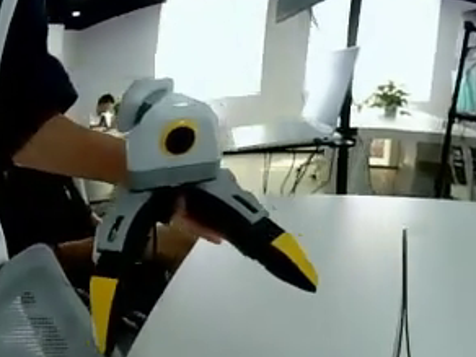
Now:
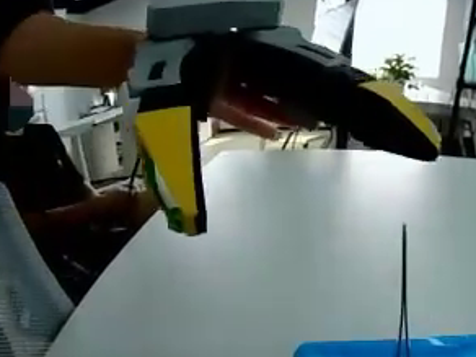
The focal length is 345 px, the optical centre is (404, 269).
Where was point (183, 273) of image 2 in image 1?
[218, 324]
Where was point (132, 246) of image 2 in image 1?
[169, 294]
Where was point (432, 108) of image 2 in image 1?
[423, 136]
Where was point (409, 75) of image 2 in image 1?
[402, 101]
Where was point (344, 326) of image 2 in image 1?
out of view
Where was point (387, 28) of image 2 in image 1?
[381, 53]
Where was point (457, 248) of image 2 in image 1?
[453, 298]
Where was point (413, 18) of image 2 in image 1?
[404, 42]
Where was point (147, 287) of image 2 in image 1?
[186, 338]
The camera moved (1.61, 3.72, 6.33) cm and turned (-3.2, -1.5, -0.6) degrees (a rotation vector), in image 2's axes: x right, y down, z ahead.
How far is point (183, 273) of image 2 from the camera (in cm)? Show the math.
Match in image 1: (218, 324)
Lens distortion: too large to triangulate
Depth by eye ≈ 28.8 cm
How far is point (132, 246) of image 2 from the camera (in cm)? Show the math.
Match in image 1: (169, 294)
Lens distortion: too large to triangulate
Depth by eye ≈ 31.4 cm
